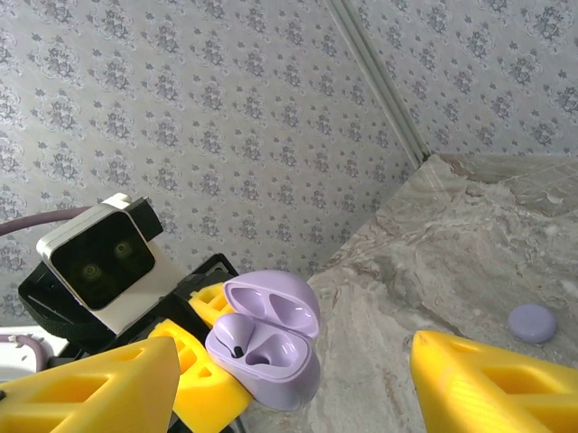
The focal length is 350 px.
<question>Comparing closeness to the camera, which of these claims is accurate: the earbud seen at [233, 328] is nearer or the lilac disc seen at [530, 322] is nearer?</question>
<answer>The earbud is nearer.</answer>
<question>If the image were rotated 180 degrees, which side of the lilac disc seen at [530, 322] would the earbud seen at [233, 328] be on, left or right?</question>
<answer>Right.</answer>
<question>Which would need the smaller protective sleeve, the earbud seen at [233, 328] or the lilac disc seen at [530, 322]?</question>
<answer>The earbud.</answer>
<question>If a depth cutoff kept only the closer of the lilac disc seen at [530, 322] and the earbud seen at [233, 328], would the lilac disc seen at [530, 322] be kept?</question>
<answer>No.</answer>
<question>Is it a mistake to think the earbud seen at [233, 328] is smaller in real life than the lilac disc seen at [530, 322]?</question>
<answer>No.</answer>
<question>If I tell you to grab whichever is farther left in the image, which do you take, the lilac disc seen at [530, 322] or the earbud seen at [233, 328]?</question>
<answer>The earbud.</answer>
